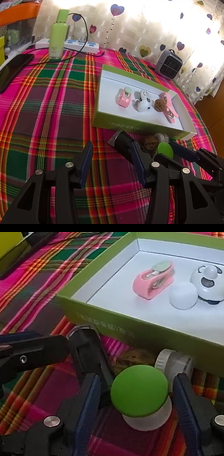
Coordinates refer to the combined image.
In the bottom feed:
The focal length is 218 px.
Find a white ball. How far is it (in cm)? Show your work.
Location: (183, 295)
Edge pixels: (168, 295), (197, 295)
Span in pixels = 197 - 168 = 29 px
Real span: about 2.6 cm
Distance = focal length * real span / span in pixels = 218 * 2.6 / 29 = 19.5 cm
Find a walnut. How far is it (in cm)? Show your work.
Location: (131, 362)
Edge pixels: (113, 363), (154, 353)
Span in pixels = sqrt((154 - 113)^2 + (363 - 353)^2) = 42 px
Real span: about 2.9 cm
Distance = focal length * real span / span in pixels = 218 * 2.9 / 42 = 15.1 cm
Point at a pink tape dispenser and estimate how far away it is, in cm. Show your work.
Location: (154, 282)
Edge pixels: (147, 269), (163, 290)
Span in pixels = sqrt((163 - 147)^2 + (290 - 269)^2) = 26 px
Real span: about 2.6 cm
Distance = focal length * real span / span in pixels = 218 * 2.6 / 26 = 21.8 cm
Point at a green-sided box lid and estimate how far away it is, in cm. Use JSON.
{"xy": [79, 307], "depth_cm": 17.7}
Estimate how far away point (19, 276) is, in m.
0.31
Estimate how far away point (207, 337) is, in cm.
17.1
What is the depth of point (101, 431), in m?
0.13
